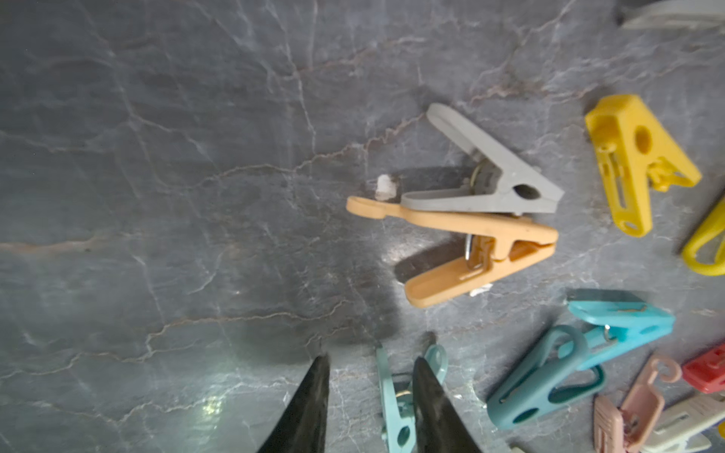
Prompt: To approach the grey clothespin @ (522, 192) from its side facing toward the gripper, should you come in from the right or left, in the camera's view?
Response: left

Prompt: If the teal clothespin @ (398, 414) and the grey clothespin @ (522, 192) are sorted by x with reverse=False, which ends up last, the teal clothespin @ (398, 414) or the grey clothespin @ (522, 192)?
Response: the grey clothespin

